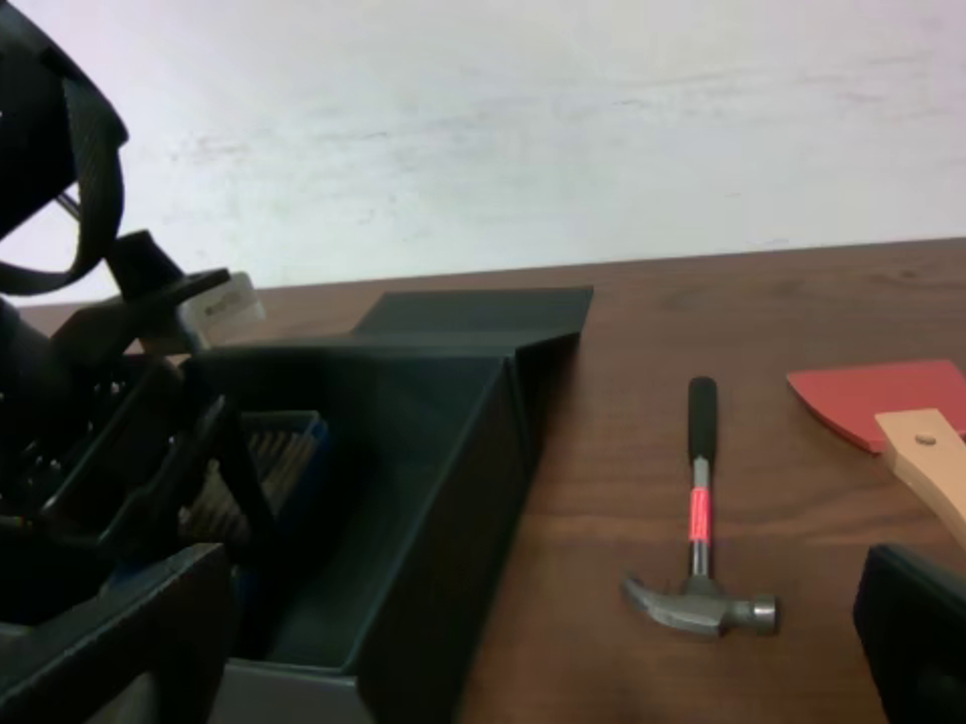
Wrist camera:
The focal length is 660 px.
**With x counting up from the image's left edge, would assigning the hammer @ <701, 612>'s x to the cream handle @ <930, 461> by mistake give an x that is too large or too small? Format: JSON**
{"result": "too small"}

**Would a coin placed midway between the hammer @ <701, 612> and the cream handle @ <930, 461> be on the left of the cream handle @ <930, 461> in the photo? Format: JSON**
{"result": "yes"}

